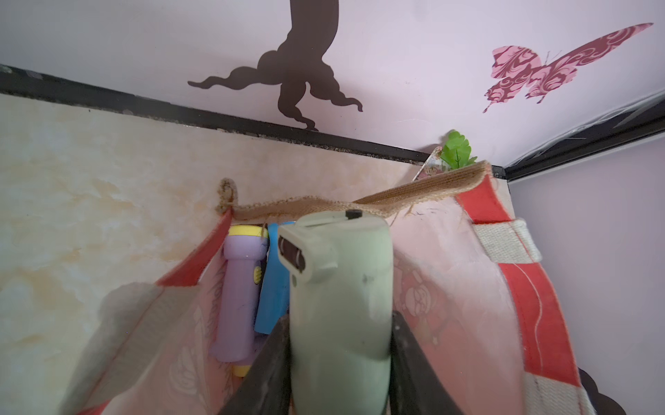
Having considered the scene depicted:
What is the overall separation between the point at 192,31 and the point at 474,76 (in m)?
0.375

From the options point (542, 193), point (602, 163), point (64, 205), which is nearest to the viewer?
point (64, 205)

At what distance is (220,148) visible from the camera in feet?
1.053

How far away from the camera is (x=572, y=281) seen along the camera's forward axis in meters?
0.534

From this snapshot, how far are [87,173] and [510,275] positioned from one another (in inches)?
17.08

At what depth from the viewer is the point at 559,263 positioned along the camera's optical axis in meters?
0.557

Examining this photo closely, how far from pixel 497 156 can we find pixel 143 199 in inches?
28.97

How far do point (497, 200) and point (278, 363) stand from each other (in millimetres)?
173

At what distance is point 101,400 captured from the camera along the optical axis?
0.240ft

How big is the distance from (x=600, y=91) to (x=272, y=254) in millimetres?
608

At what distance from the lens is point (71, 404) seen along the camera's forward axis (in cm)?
6.8

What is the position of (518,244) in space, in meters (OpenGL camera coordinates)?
(0.137, -0.032, -0.174)

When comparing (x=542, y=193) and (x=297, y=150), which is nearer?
(x=297, y=150)

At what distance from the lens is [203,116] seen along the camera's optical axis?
333mm

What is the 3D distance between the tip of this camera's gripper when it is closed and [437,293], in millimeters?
198

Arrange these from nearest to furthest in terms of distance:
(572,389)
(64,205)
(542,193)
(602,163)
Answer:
(572,389)
(64,205)
(602,163)
(542,193)

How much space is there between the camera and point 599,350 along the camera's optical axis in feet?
1.601

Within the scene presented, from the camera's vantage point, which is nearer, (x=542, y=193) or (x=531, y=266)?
(x=531, y=266)

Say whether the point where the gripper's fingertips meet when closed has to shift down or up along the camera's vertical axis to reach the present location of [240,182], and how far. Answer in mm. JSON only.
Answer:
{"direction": "up", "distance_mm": 72}

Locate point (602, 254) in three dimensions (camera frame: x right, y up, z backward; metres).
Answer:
(0.572, -0.112, -0.496)

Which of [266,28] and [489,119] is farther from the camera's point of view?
[489,119]

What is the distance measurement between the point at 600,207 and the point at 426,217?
55.6cm

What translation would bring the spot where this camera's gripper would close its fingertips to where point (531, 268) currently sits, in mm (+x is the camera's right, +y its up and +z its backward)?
(152, 0, -84)

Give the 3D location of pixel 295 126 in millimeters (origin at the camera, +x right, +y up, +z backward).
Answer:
(-68, 118, -399)

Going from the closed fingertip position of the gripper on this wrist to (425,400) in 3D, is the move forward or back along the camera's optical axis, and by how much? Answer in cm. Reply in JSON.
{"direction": "back", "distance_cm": 3.6}

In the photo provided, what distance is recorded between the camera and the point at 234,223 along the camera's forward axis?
10.45 inches

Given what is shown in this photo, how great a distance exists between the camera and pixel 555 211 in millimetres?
572
